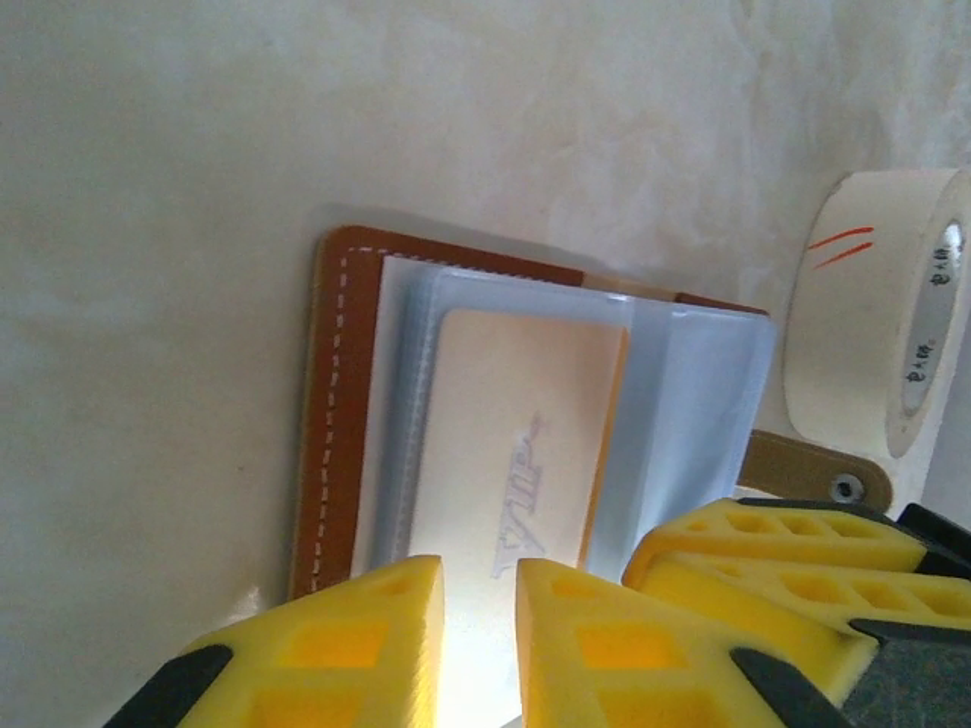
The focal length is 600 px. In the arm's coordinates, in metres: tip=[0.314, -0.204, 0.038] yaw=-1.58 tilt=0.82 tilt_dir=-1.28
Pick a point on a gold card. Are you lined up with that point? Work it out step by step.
Gold card: pixel (524, 440)
Going straight down, the gripper lands at: (422, 553)
Gap right in the picture ≈ 0.025 m
Gap up in the picture ≈ 0.014 m
Picture right, in the arm's axes = (cos(yaw), sin(yaw)) = (cos(-1.58), sin(-1.58)) = (-0.009, -1.000)
Picture up, in the arm's axes = (-sin(yaw), cos(yaw)) = (1.000, -0.009)
Move = gap right · picture right + gap up · picture up = 0.025 · (-0.009, -1.000) + 0.014 · (1.000, -0.009) = (0.014, -0.025) m
Goal = tip + move = (0.314, -0.204) + (0.014, -0.025) = (0.328, -0.229) m
Distance to move = √(0.014² + (-0.025)²) = 0.029 m
Lined up (within 0.02 m)? 0.029 ≥ 0.02, so no
